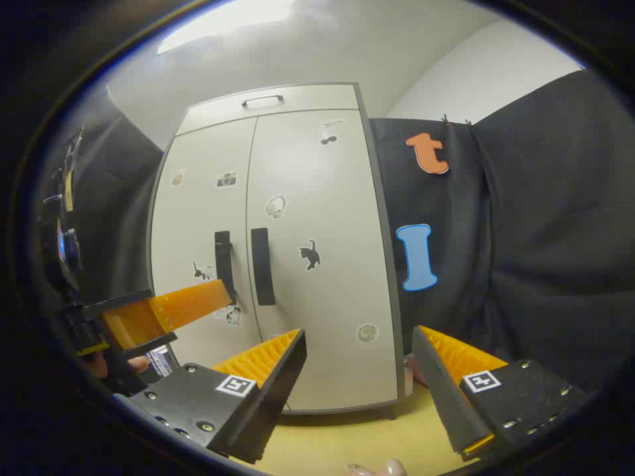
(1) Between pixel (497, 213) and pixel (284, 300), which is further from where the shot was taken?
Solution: pixel (497, 213)
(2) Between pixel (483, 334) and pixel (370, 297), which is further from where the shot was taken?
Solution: pixel (483, 334)
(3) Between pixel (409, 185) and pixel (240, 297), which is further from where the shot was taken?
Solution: pixel (409, 185)
